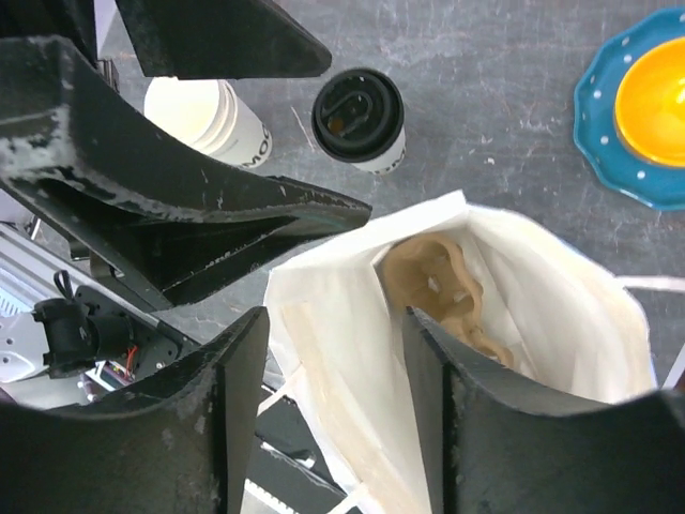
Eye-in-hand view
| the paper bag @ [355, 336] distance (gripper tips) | 0.204m |
